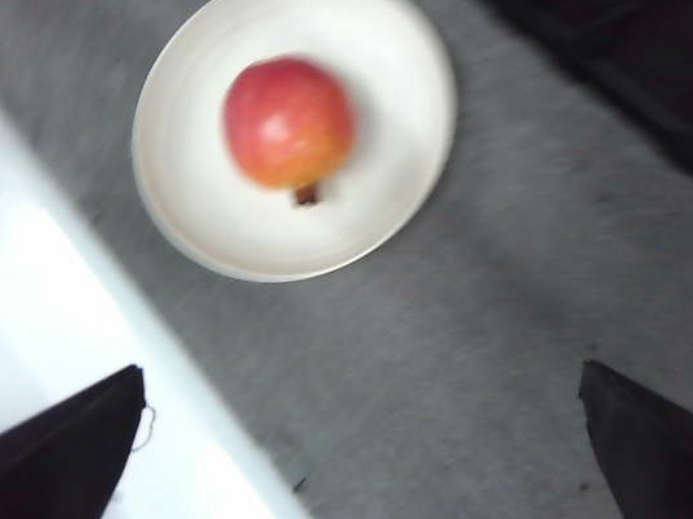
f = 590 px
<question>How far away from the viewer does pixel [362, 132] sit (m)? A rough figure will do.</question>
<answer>0.39 metres from the camera.</answer>
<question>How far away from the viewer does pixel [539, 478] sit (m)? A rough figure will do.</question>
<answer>0.33 metres from the camera.</answer>
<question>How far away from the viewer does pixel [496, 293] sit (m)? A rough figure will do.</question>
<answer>0.36 metres from the camera.</answer>
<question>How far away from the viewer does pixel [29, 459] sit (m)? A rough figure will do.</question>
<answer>0.09 metres from the camera.</answer>
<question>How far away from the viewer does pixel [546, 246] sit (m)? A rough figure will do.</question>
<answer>0.36 metres from the camera.</answer>
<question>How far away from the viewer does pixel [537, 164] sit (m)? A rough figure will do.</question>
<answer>0.37 metres from the camera.</answer>
